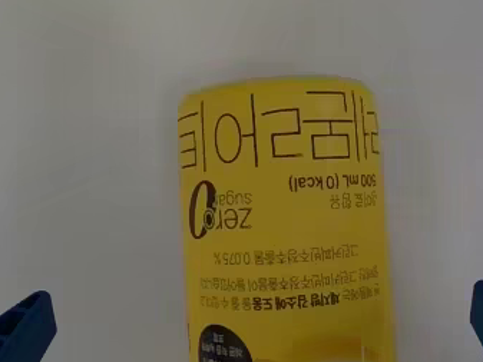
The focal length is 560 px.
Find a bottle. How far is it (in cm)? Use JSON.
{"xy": [290, 314], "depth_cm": 14.7}
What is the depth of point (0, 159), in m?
0.216
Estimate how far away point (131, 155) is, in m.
0.214
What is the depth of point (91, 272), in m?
0.209
